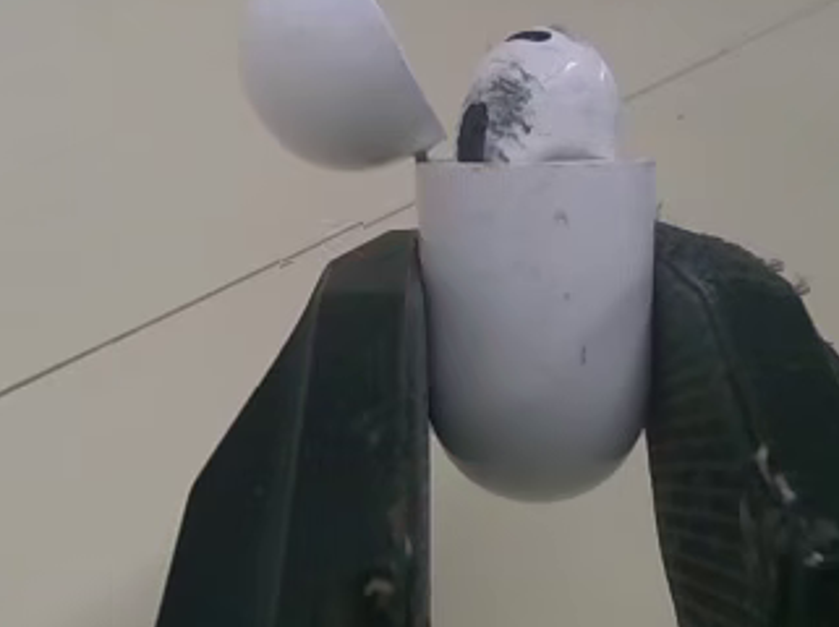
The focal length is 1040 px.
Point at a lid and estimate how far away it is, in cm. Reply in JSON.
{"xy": [328, 74], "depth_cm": 9.0}
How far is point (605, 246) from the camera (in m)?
0.079
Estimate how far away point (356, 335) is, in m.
0.073
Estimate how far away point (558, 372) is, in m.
0.078
